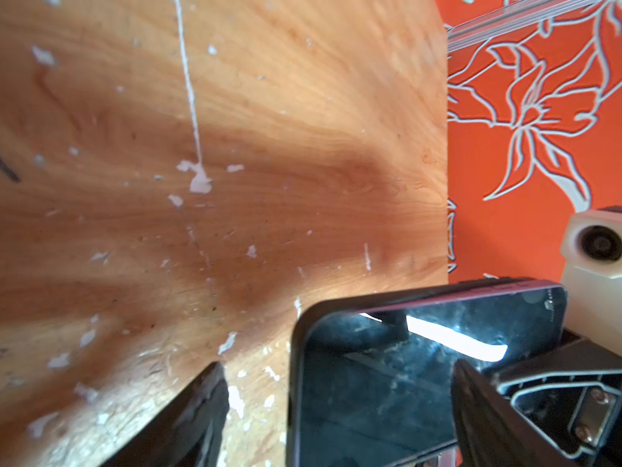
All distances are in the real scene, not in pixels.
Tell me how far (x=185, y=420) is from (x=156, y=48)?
128mm

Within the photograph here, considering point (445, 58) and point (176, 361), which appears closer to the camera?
point (176, 361)

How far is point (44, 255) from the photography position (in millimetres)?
90

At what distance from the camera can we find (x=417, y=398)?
0.109 m

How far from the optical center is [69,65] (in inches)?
3.65

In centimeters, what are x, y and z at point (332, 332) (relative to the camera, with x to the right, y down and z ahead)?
(0.8, 3.2, 9.1)

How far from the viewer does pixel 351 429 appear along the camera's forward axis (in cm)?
10.1

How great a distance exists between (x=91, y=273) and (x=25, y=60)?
2.51 inches

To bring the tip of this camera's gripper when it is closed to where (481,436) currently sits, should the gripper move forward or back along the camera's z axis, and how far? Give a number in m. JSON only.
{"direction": "back", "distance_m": 0.020}

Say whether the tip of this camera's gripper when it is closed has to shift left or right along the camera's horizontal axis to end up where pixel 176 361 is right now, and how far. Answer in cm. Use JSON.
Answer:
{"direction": "left", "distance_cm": 6.6}

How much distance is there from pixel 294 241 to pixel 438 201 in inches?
15.80

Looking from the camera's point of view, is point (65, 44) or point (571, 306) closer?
point (65, 44)

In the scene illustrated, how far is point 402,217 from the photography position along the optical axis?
1.093 ft

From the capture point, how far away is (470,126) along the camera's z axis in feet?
1.891

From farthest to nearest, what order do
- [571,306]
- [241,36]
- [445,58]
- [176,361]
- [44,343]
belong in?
[445,58] → [571,306] → [241,36] → [176,361] → [44,343]

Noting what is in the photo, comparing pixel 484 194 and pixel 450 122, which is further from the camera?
pixel 450 122

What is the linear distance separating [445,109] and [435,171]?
0.520 ft

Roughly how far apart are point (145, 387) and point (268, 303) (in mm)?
66

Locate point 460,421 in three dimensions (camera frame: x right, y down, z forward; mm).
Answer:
(52, 60, 87)

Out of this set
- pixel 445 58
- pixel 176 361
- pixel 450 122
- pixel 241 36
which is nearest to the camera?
pixel 176 361

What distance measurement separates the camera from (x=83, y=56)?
95 millimetres

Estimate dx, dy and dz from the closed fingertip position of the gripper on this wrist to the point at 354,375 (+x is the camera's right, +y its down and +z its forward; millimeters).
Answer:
(8, 1, 2)

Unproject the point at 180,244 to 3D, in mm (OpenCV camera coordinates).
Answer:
(-57, 4, 121)

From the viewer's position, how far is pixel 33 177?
0.088m

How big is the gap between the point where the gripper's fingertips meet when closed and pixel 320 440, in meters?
0.023

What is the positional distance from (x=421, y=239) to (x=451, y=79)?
1.464ft

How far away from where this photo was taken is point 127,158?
0.106 metres
